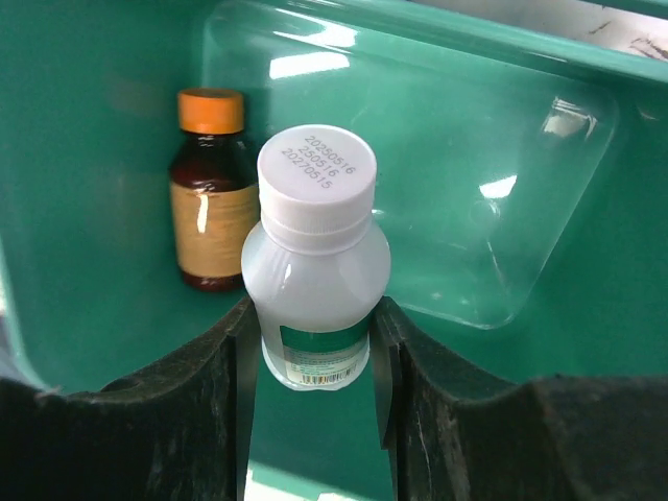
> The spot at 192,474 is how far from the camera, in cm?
7.4
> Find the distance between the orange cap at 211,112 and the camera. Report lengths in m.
0.184
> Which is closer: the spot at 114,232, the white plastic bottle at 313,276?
white plastic bottle at 313,276
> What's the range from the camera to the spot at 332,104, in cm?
20.8
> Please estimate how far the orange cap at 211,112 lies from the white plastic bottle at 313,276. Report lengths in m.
0.114
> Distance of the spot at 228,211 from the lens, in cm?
20.1
